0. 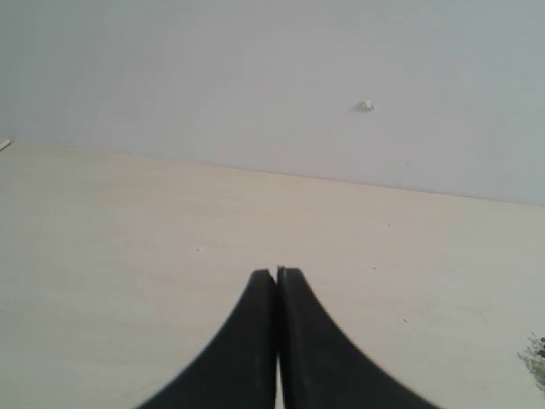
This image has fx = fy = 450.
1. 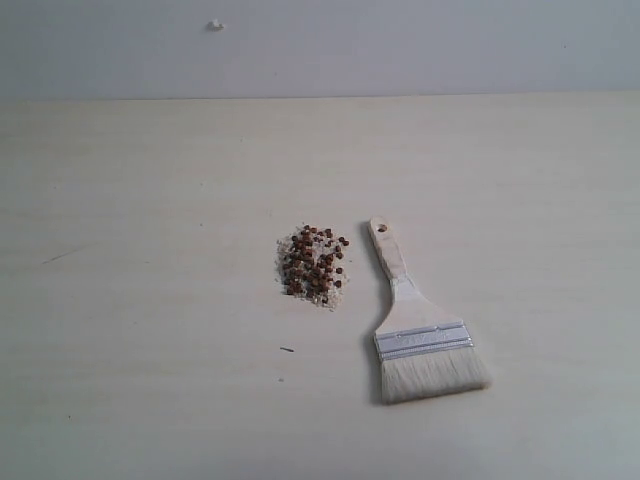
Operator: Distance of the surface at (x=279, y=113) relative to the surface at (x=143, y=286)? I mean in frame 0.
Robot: ~31.8 centimeters
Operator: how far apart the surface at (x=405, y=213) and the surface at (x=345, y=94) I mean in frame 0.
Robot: About 18.8 centimeters apart.
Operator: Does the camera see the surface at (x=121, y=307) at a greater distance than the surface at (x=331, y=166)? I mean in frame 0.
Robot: no
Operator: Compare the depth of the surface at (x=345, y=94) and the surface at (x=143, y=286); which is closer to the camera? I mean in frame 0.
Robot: Looks like the surface at (x=143, y=286).
